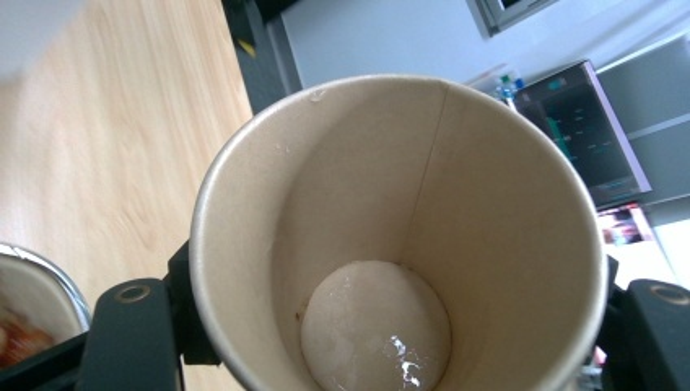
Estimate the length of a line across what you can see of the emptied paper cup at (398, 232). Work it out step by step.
True span ~ 7.9 cm
Opposite edges: (192, 231), (598, 234)
Span in the image = sqrt((598 - 192)**2 + (234 - 231)**2) = 406 px
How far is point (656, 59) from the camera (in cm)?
158.4
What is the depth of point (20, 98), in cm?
27.5
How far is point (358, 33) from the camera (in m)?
1.547
